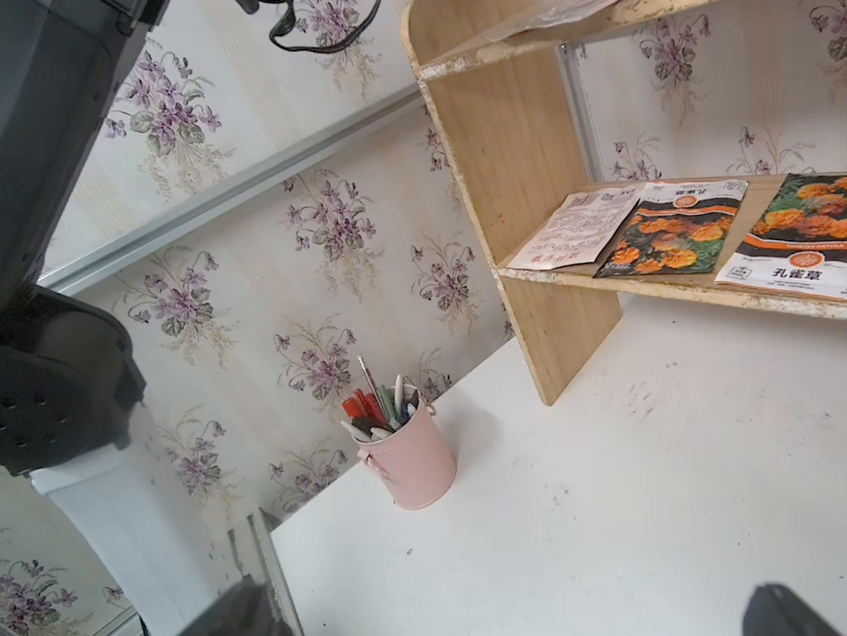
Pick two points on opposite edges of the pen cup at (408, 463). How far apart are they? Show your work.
Actual size ≈ 8.5 cm
Edges: (384, 483), (442, 437)
Apparent size = √((442 - 384)² + (483 - 437)²) = 74 px
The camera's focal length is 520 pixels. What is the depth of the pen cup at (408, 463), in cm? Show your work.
Distance = focal length × actual size / apparent size = 520 × 8.5 / 74 = 59.7 cm
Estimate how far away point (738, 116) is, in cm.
69.4
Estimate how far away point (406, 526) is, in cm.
63.7
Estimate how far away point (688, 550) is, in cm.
49.2
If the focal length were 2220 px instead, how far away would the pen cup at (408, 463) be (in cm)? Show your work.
Distance = focal length × actual size / apparent size = 2220 × 8.5 / 74 = 255.0 cm
